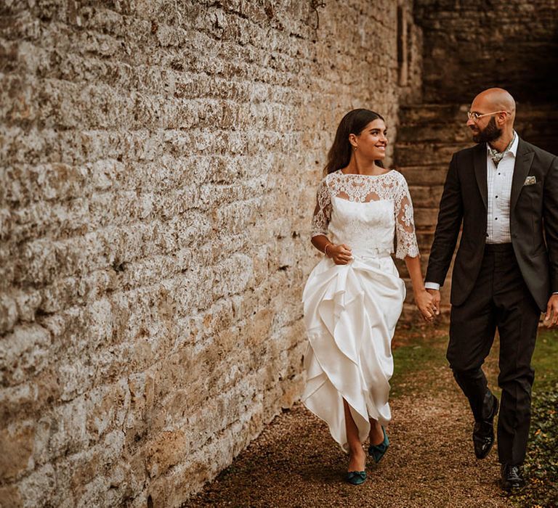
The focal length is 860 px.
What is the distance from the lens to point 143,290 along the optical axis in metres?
4.08

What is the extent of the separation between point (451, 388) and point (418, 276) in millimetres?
2287

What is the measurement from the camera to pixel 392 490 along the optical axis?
4.75 meters

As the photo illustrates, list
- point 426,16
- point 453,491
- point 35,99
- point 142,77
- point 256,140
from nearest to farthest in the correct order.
1. point 35,99
2. point 142,77
3. point 453,491
4. point 256,140
5. point 426,16

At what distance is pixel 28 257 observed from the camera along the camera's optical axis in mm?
3176

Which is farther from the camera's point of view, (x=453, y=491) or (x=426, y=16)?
(x=426, y=16)

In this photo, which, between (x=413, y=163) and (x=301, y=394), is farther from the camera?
(x=413, y=163)

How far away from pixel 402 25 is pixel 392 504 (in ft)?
27.9

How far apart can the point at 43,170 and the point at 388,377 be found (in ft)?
7.96

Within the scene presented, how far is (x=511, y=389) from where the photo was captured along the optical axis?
4.61m

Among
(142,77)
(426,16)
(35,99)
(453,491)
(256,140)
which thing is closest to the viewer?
(35,99)

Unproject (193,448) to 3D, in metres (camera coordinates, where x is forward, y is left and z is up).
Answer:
(4.71, 0.47, -1.07)

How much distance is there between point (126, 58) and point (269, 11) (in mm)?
2115

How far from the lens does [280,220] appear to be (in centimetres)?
611

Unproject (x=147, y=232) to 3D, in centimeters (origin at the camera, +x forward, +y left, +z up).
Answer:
(410, 63, 10)

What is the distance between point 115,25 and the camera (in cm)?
376

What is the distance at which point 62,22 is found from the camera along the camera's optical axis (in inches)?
133

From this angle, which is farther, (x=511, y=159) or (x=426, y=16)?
(x=426, y=16)

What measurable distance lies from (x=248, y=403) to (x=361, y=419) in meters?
1.04

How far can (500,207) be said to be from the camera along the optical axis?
4609 millimetres

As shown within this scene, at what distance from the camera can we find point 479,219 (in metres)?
4.66

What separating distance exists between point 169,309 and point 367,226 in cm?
127

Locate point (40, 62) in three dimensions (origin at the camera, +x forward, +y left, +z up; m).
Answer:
(3.23, 0.90, 0.72)
